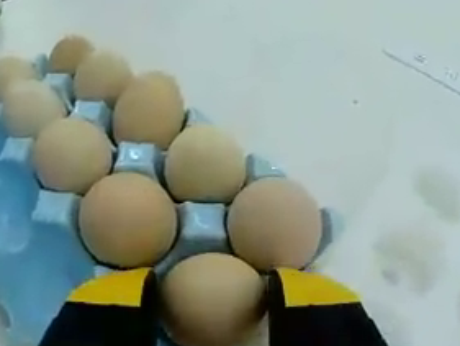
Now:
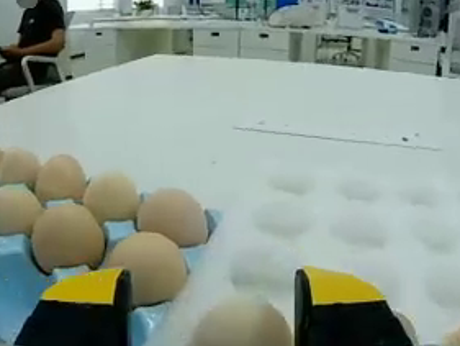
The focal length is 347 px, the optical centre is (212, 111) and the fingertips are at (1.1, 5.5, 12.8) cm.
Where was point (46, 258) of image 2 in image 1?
[93, 241]
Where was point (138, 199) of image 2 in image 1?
[240, 179]
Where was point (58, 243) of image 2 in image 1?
[107, 232]
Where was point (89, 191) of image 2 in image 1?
[175, 144]
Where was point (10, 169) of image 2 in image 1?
[91, 77]
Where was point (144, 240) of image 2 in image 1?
[218, 265]
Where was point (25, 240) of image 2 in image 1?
[72, 208]
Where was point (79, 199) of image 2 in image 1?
[164, 149]
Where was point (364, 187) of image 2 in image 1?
out of view
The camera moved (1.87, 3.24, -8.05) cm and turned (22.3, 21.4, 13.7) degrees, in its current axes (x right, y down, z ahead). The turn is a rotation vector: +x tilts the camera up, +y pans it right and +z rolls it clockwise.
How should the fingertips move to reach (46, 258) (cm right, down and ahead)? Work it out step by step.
In image 1: (93, 241)
Lens distortion: significant, but it mostly cancels in the depth
With the camera's turn undone = (93, 241) rotated by (-22.3, -21.4, -13.7) degrees = (-80, 573)
Disparity in y = 573 − 258 = 315 px
Pixels from centre = 573 − 111 = 462 px
Depth = (focal length × move down − pixels from centre × move ahead) / disparity = (347 × 3.24 − 462 × (-8.05)) / 315 = (1124.28 − (-3719.1)) / 315 = 4843.38 / 315 = 15.4 cm
Right of the camera ≈ -8.6 cm
Down from the camera ≈ 7.6 cm
From the fingertips = (right, down, depth) − fingertips = (-8.6, 7.6, 15.4) − (1.1, 5.5, 12.8) = (-9.7, 2.1, 2.6) cm
Would closing now pinch that exact spot? no
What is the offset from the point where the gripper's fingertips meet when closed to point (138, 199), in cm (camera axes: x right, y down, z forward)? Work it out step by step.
In image 1: (240, 179)
Lens distortion: small
With the camera's turn undone = (240, 179) rotated by (-22.3, -21.4, -13.7) degrees = (138, 352)
Disparity in y = 352 − 199 = 153 px
Pixels from centre = 352 − 111 = 241 px
Depth = (focal length × move down − pixels from centre × move ahead) / disparity = (347 × 3.24 − 241 × (-8.05)) / 153 = (1124.28 − (-1940.05)) / 153 = 3064.33 / 153 = 20.0 cm
Right of the camera ≈ -4.4 cm
Down from the camera ≈ 5.3 cm
From the fingertips = (right, down, depth) − fingertips = (-4.4, 5.3, 20.0) − (1.1, 5.5, 12.8) = (-5.5, -0.2, 7.2) cm
Would closing now pinch that exact spot? no
